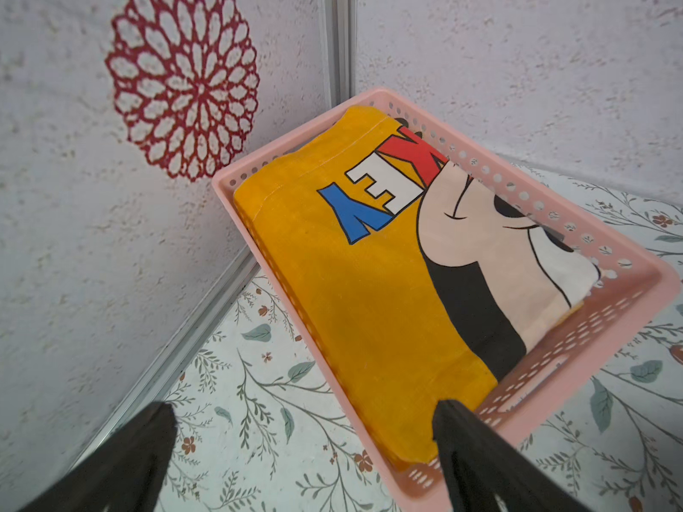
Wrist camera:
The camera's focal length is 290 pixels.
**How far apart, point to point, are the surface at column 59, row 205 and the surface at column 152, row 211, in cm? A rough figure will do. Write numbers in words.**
eight centimetres

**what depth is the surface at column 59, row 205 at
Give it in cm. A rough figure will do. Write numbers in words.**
twenty centimetres

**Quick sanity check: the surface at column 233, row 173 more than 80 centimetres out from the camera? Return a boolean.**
false

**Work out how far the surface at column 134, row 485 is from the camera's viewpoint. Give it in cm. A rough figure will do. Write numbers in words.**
seven centimetres

